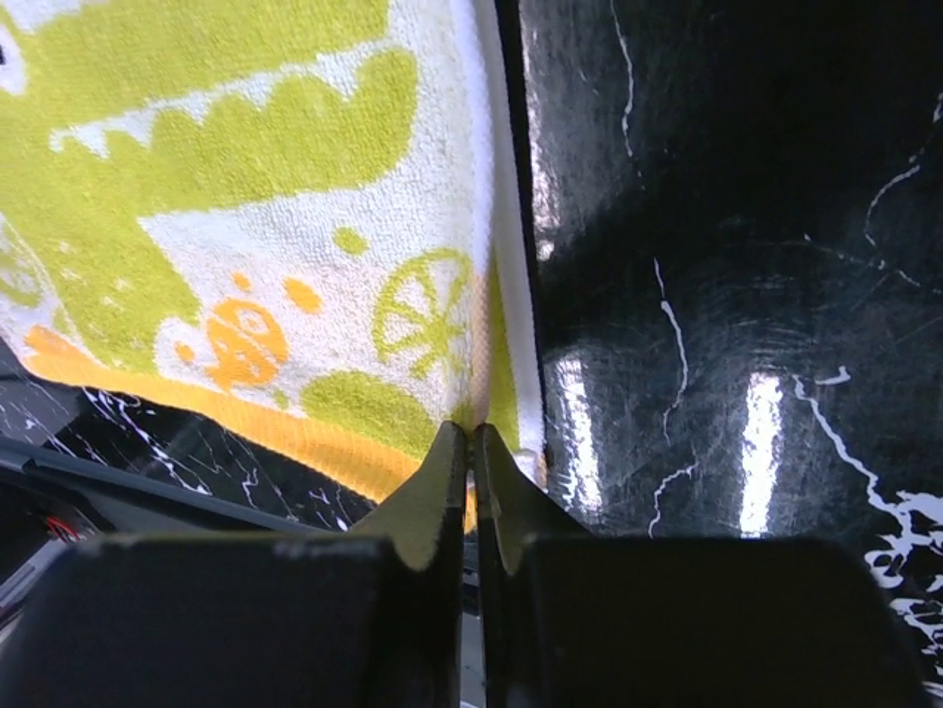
how far is the towel at (260, 220) off the gripper centerline, left or right, in cm?
5.4 left
Work out how far the towel at (260, 220) is from the camera's viewpoint. (Unit: cm) Number only.
14.9
